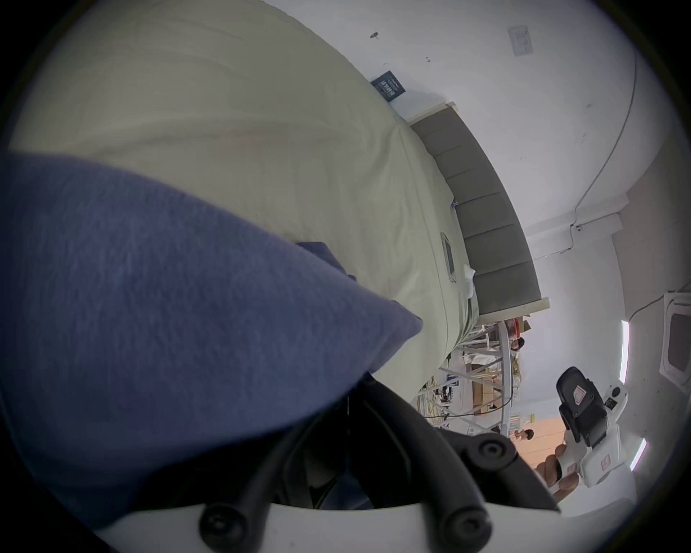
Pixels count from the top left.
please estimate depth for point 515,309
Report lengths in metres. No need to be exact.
about 0.65 metres
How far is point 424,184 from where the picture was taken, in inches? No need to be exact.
about 21 inches
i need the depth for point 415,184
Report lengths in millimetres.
about 442 millimetres
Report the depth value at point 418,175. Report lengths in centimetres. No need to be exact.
about 51 centimetres
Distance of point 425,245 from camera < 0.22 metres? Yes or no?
no
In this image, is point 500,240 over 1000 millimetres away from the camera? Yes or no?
no
